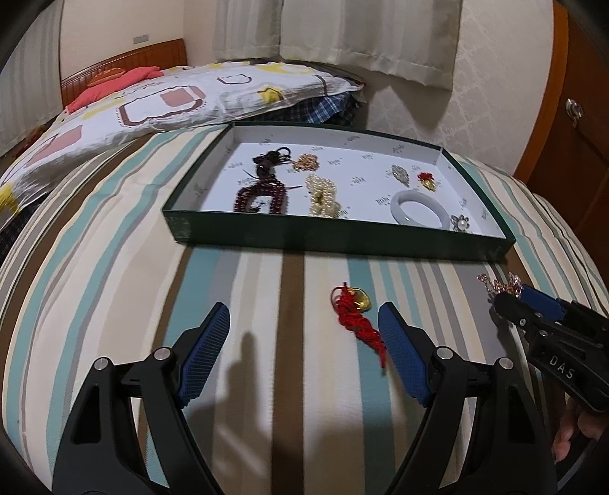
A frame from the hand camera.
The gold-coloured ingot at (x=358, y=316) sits 13.8 centimeters from the camera.
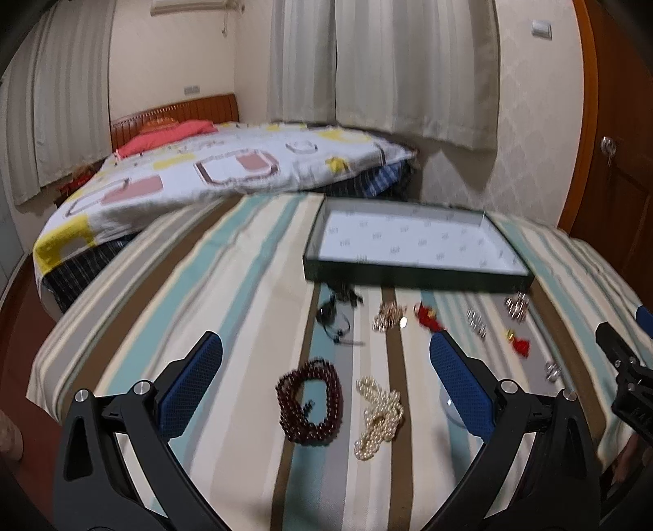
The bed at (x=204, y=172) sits 65.5 centimeters from the camera.
